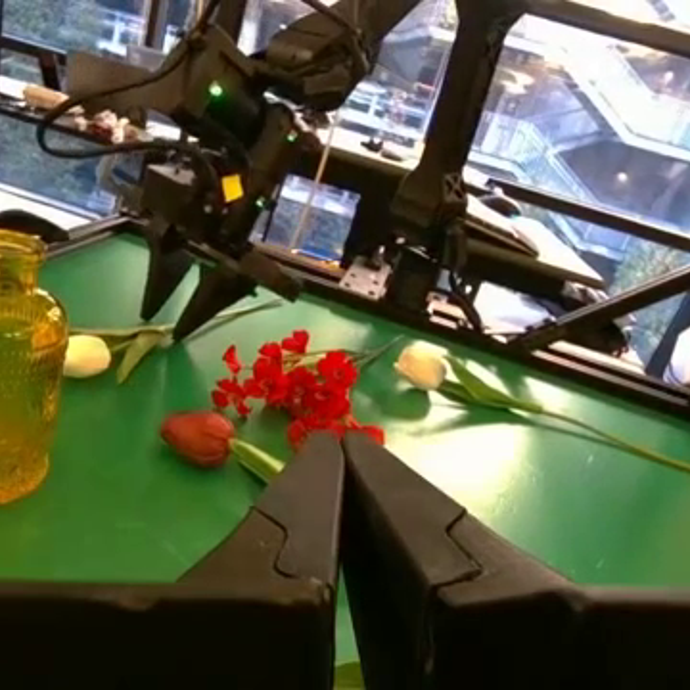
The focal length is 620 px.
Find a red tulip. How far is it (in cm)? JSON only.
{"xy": [198, 432], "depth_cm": 37.9}
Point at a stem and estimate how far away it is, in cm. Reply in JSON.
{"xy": [623, 443], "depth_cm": 60.7}
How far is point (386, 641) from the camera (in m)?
0.075
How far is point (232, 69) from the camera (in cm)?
45.8
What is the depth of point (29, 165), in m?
3.069
